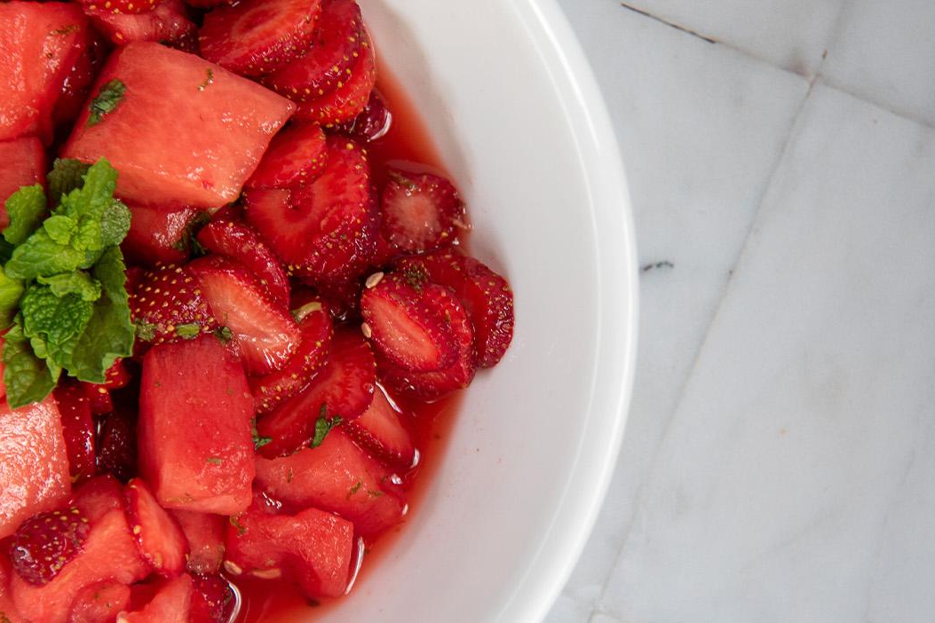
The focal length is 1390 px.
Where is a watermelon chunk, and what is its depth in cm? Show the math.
Location: (177, 128)
Opposite edges: (80, 120), (273, 134)
Size in the image = √((273 − 80)² + (134 − 120)²) = 194 px
Actual size ≈ 3.5 cm
Distance = focal length × actual size ÷ size in the image = 1390 × 3.5 ÷ 194 = 25.1 cm
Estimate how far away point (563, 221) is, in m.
0.267
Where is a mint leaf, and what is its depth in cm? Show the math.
Location: (106, 322)
Opposite edges: (93, 382), (120, 248)
Size in the image = √((120 − 93)² + (382 − 248)²) = 137 px
Actual size ≈ 2.4 cm
Distance = focal length × actual size ÷ size in the image = 1390 × 2.4 ÷ 137 = 24.4 cm
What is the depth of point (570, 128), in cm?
25.9
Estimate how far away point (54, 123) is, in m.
0.265
